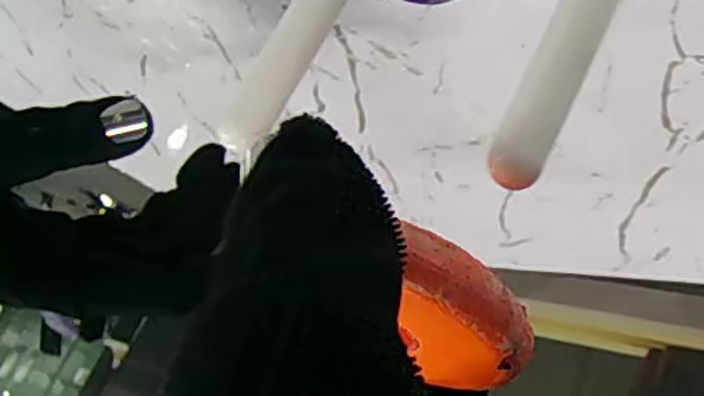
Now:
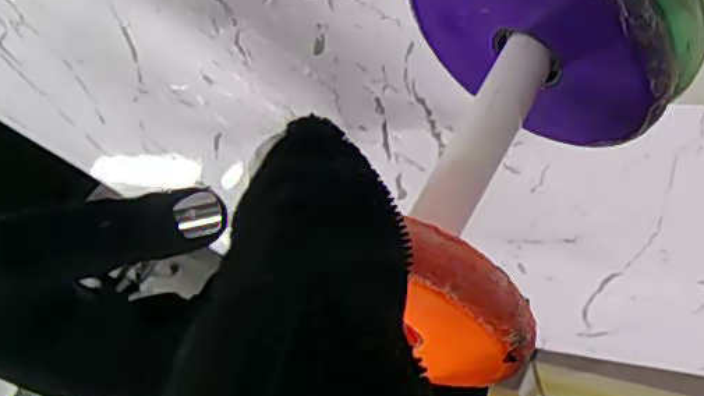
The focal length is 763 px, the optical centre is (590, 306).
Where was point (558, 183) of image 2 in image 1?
[455, 82]
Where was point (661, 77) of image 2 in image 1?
out of view
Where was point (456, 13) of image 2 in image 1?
out of view
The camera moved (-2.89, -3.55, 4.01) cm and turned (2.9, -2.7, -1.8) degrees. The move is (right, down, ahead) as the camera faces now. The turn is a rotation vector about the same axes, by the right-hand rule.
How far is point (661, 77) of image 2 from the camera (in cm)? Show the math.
Match in image 1: out of view, so can't triangulate
Estimated depth: about 13.7 cm
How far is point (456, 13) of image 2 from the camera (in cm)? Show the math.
Match in image 1: out of view, so can't triangulate
Estimated depth: about 14.4 cm
